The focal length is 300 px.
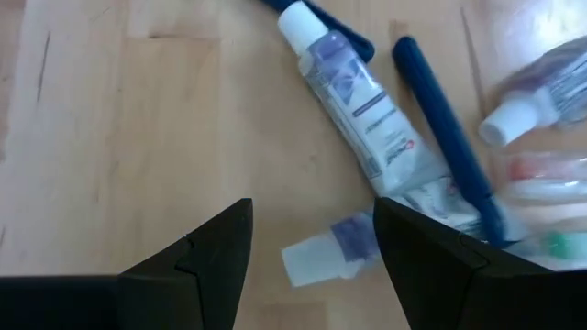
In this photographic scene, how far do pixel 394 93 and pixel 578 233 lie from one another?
107 mm

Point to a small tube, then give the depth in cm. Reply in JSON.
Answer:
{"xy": [323, 252], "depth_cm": 12.5}

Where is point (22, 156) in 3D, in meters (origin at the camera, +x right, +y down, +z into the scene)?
(-0.112, -0.004, 0.123)

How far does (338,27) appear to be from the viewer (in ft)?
0.465

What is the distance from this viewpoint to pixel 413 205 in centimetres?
12.9

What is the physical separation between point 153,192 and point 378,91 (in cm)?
10.5

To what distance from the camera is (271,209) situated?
0.129 m

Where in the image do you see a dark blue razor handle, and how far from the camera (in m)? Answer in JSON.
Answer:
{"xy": [448, 148], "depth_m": 0.136}

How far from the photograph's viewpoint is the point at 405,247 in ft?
0.277

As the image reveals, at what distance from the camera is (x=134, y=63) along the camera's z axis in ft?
0.448

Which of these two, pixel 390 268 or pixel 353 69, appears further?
pixel 353 69

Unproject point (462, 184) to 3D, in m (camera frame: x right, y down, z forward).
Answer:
(0.078, 0.009, 0.135)

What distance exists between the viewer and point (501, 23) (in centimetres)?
16.4

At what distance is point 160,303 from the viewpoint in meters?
0.045

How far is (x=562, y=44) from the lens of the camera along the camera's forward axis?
0.150m

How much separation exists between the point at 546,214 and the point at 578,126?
0.054 m

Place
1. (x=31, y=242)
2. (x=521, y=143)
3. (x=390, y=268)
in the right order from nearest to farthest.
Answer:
(x=390, y=268)
(x=31, y=242)
(x=521, y=143)

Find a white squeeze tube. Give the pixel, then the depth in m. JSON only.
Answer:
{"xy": [359, 114], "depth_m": 0.125}

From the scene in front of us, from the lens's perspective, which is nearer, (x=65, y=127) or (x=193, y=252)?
(x=193, y=252)

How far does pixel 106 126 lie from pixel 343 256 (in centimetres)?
11.6
